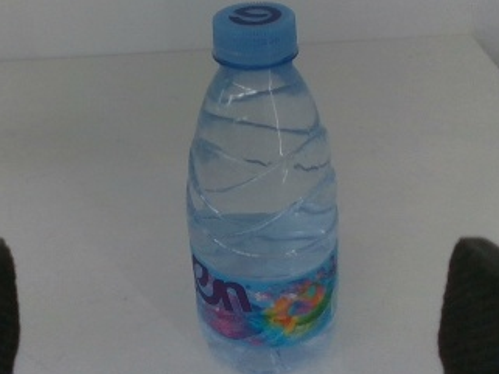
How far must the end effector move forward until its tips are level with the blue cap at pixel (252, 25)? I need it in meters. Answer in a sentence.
The fingertips would draw level with the blue cap at pixel (252, 25) after a forward move of 0.143 m.
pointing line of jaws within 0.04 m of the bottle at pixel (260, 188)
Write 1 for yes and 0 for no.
0
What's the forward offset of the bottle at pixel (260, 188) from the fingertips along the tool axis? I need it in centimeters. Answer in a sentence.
In the gripper's forward direction, the gap from the tips to the bottle at pixel (260, 188) measures 14.1 cm.
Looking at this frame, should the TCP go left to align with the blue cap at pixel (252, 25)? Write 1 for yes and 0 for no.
0
